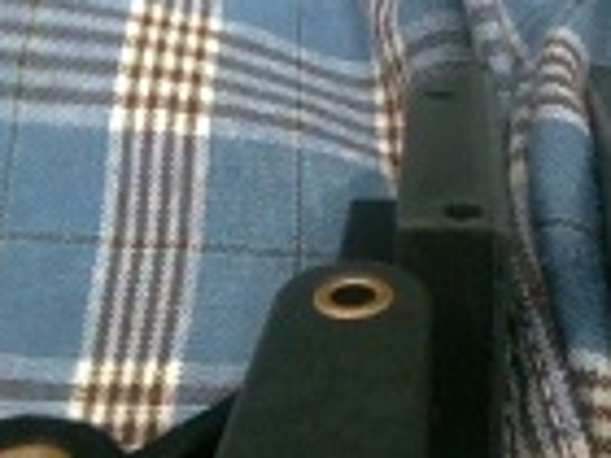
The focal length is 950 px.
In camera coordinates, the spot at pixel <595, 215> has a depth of 0.090 m.
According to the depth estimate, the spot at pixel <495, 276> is 0.077 m from the camera.
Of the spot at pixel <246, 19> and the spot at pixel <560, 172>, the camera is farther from the spot at pixel <246, 19>.
